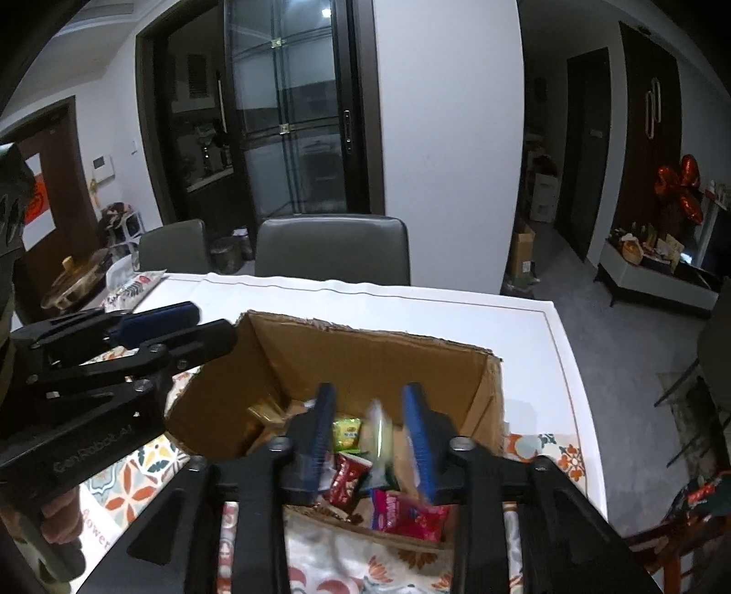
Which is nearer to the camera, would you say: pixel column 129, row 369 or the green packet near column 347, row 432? It's pixel column 129, row 369.
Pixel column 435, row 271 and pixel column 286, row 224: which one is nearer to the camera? pixel column 286, row 224
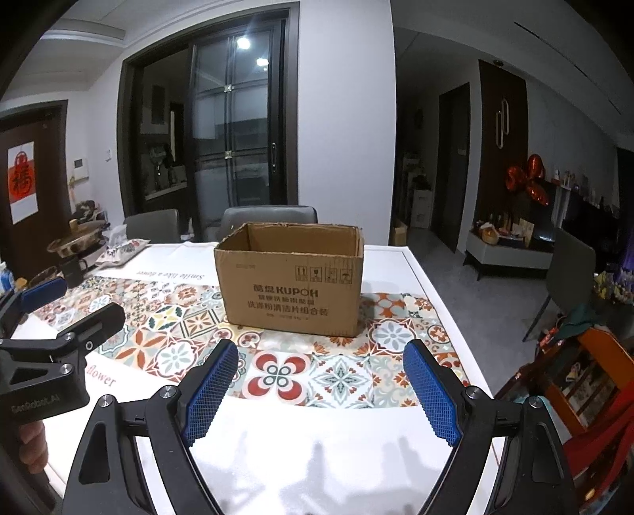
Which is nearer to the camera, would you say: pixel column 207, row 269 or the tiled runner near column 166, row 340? It's the tiled runner near column 166, row 340.
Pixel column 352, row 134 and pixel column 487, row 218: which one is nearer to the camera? pixel column 352, row 134
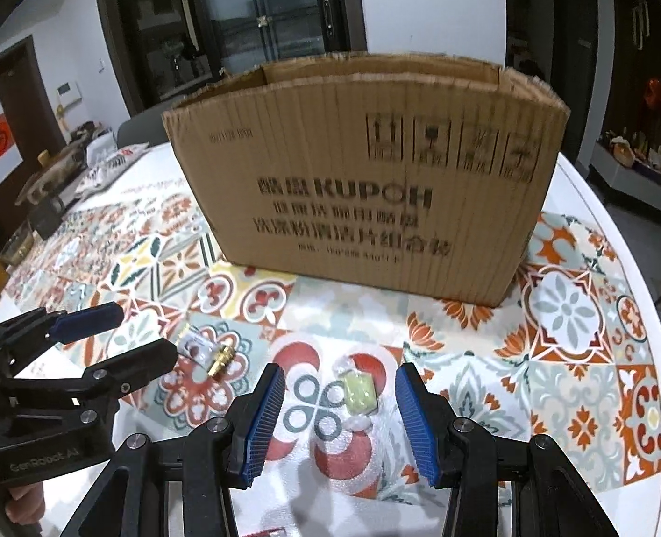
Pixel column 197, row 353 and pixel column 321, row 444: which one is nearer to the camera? pixel column 321, row 444
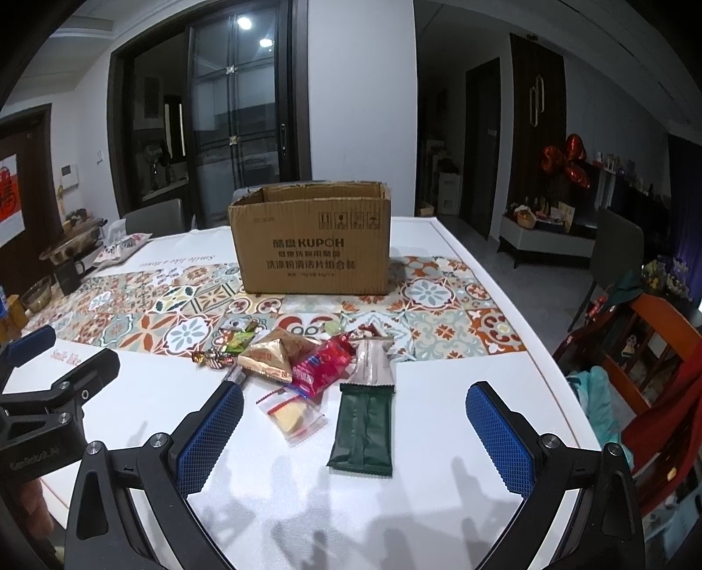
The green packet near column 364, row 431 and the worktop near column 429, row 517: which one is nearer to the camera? the worktop
